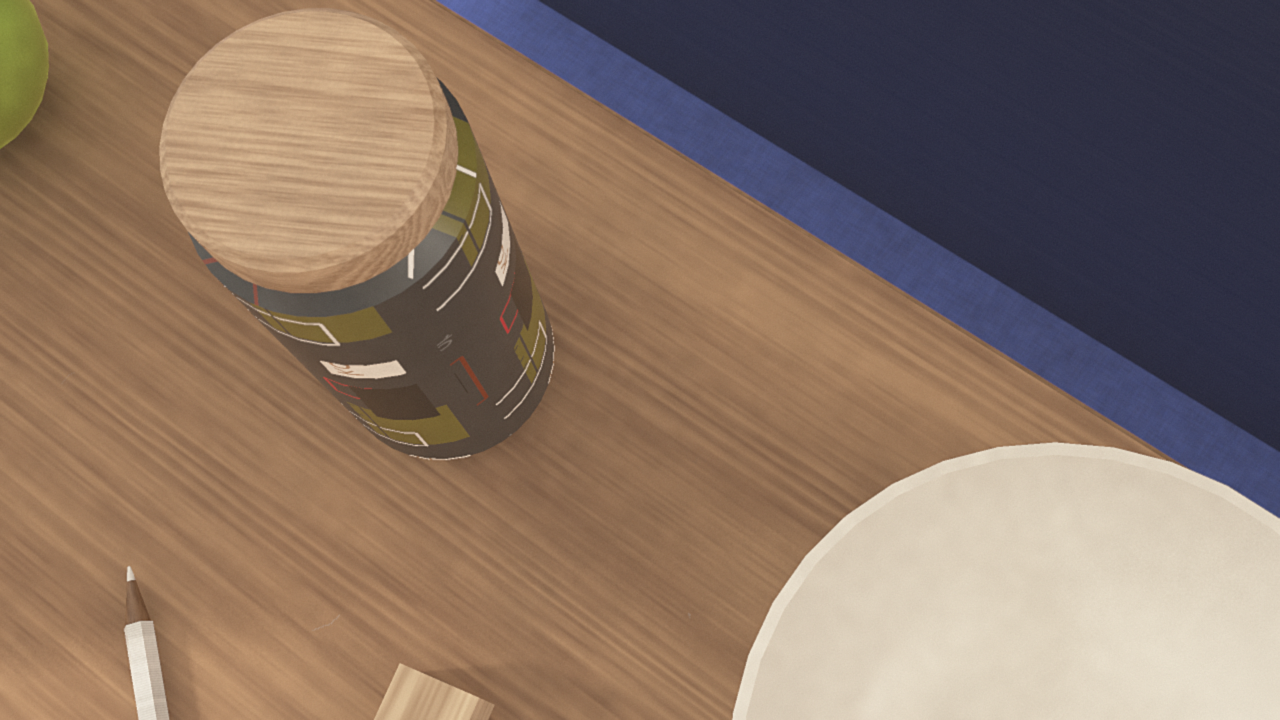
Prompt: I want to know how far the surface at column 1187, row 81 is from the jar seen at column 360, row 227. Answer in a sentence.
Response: It's about 567 mm.

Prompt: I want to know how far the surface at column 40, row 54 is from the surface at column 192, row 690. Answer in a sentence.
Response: It's about 191 mm.

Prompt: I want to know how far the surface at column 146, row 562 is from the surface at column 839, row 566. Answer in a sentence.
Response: It's about 194 mm.

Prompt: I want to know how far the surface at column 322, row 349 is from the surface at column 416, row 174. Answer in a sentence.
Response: It's about 55 mm.

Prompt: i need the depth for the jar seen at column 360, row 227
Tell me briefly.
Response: 267 mm.

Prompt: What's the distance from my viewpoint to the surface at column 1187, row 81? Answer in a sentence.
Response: I'd estimate 717 mm.

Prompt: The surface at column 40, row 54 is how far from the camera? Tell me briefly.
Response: 422 mm, roughly.

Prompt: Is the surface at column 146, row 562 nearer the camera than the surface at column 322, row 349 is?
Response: no

